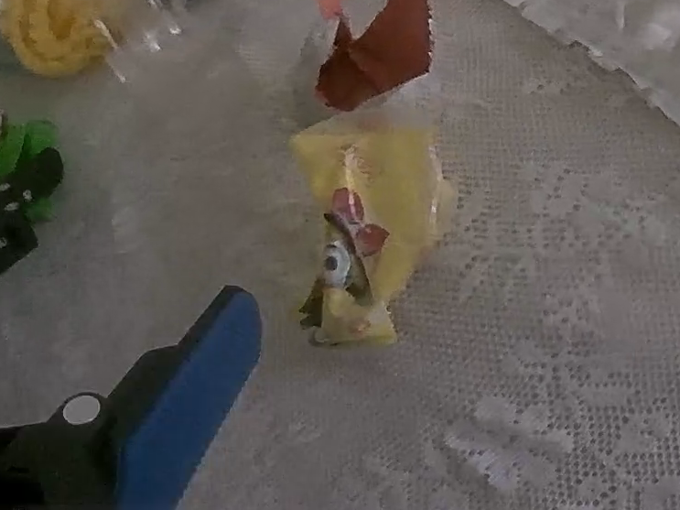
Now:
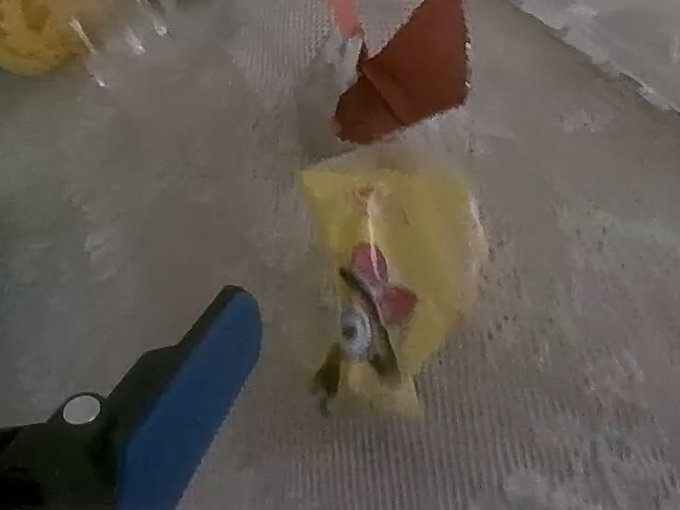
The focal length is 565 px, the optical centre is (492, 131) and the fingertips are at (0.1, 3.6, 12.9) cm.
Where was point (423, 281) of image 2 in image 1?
[393, 219]
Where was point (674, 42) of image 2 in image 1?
[618, 10]
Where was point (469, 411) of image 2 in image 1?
[443, 341]
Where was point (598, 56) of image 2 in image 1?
[552, 27]
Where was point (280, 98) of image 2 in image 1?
[281, 83]
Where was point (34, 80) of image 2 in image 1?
[62, 80]
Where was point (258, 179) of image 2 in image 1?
[263, 154]
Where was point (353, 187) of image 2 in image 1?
[336, 144]
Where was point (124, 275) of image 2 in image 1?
[148, 245]
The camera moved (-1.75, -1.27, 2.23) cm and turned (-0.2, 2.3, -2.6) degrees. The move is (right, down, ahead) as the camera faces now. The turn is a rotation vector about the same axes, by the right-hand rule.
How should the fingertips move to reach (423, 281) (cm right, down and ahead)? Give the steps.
Match in image 1: (393, 219)
Lens distortion: small
Corrected for the turn = (393, 219) rotated by (0.2, -2.3, 2.6) degrees = (366, 213)
Shift in y = 213 - 281 = -68 px
Pixels from centre = 213 - 131 = 82 px
Depth = (focal length * move down - pixels from centre * move ahead) / shift = (565 * (-1.27) - 82 * 2.23) / (-68) = (-717.55 - 182.86) / (-68) = -900.41 / (-68) = 13.2 cm
Right of the camera = (x - centre x) * depth / focal length = (423 - 492) * 13.2 / 565 = -1.6 cm
Down from the camera = (y - centre y) * depth / focal length = (281 - 131) * 13.2 / 565 = 3.5 cm
From the fingertips = (right, down, depth) - fingertips = (-1.6, 3.5, 13.2) - (0.1, 3.6, 12.9) = (-1.7, -0.1, 0.3) cm
Between the fingers? yes
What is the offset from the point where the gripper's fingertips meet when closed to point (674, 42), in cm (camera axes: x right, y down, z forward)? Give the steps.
Match in image 1: (618, 10)
Lens distortion: small
Corrected for the turn = (618, 10) rotated by (0.2, -2.3, 2.6) degrees = (600, 14)
Shift in x = 600 - 674 = -74 px
Pixels from centre = 600 - 492 = 108 px
Depth = (focal length * move right - pixels from centre * move ahead) / shift = (565 * (-1.75) - 108 * 2.23) / (-74) = (-988.75 - 240.84) / (-74) = -1229.59 / (-74) = 16.6 cm
Right of the camera ~ 5.6 cm
Down from the camera ~ -2.7 cm
From the fingertips = (right, down, depth) - fingertips = (5.6, -2.7, 16.6) - (0.1, 3.6, 12.9) = (5.5, -6.3, 3.7) cm
Between the fingers? no
